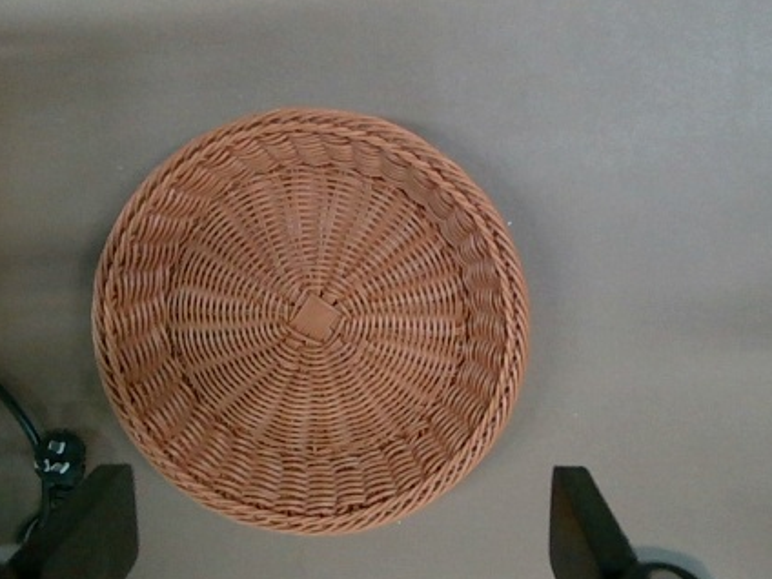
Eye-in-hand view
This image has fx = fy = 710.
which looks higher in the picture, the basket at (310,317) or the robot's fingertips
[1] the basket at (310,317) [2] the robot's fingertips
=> [1]
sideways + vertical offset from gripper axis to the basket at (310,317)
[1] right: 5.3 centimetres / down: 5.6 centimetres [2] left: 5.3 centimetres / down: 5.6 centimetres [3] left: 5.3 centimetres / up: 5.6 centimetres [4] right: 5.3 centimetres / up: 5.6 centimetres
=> [2]
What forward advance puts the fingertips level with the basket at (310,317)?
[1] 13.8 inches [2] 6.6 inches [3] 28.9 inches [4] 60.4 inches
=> [1]
